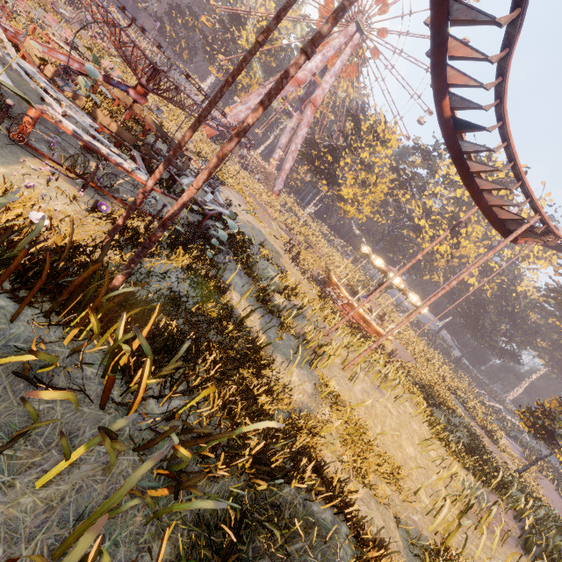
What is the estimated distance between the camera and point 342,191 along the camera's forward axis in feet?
132

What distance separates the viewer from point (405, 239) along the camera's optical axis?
2822 inches

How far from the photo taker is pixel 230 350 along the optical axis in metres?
7.52

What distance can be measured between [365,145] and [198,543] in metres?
43.7

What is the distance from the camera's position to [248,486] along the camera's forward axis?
3680mm

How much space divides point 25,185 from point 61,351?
5114 mm

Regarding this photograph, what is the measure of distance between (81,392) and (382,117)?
4314 cm

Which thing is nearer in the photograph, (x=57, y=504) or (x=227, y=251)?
(x=57, y=504)

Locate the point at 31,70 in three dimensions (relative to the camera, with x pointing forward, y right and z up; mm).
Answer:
(8641, -7682, 6467)

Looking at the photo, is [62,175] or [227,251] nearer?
[62,175]

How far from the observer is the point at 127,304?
189 inches

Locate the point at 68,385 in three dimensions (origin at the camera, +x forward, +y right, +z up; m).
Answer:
(3.00, -2.26, -1.12)

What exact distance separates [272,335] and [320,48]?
51938 mm

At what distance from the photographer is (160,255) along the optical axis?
8.70 m

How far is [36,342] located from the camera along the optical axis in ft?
9.59

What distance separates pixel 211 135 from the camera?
4231 cm

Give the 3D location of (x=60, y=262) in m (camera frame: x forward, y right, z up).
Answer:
(3.36, -2.64, 0.23)

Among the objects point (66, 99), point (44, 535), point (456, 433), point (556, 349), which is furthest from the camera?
point (556, 349)

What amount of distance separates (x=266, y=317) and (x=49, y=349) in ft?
28.2

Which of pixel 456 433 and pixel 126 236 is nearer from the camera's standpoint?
pixel 126 236

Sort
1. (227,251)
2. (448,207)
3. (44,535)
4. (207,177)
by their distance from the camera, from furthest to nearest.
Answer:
(448,207) > (227,251) > (207,177) > (44,535)

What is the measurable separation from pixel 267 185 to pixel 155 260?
46745 millimetres

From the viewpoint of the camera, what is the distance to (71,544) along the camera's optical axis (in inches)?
85.0
